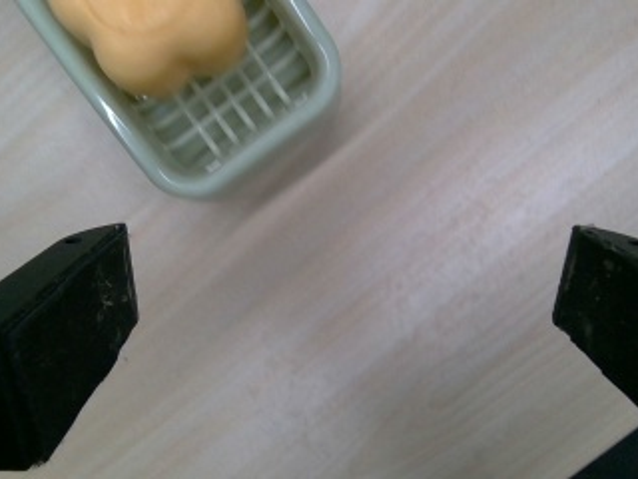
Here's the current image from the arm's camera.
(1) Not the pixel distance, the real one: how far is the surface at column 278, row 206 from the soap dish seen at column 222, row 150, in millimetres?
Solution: around 34 mm
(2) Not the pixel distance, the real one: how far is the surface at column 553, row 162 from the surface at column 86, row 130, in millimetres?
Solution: around 209 mm
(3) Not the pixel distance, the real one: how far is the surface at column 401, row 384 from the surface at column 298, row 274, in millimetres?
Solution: around 72 mm
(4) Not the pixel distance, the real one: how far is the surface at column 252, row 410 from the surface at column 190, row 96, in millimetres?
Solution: around 146 mm
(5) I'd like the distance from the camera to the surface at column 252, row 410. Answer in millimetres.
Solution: around 207 mm
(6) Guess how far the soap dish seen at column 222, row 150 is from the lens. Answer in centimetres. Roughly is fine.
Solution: around 19 cm
